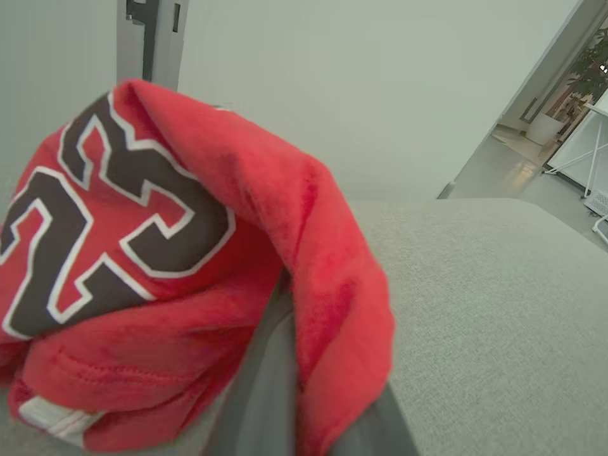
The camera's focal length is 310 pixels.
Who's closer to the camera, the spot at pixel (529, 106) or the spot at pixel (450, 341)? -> The spot at pixel (450, 341)
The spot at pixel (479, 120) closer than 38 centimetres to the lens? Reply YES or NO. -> NO
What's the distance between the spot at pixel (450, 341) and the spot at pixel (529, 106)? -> 488.6 centimetres
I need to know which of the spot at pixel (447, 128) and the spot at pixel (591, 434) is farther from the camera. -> The spot at pixel (447, 128)
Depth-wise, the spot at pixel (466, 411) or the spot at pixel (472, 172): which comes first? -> The spot at pixel (466, 411)
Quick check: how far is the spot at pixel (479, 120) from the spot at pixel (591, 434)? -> 88.5 centimetres
